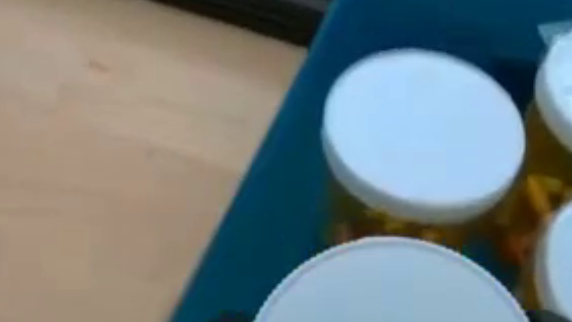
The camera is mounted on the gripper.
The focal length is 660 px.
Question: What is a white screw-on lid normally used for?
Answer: It is used to close a container and keep its contents inside.

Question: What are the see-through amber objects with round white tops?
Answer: They are plastic jars with white lids.

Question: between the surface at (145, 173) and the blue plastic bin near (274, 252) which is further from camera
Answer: The surface at (145, 173), by depth.

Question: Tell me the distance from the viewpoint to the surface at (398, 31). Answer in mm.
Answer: 190 millimeters, roughly.

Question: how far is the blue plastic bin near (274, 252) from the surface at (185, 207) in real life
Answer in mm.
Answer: Approximately 65 millimeters.

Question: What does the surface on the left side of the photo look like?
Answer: It is a smooth, light tan surface that looks like wood.

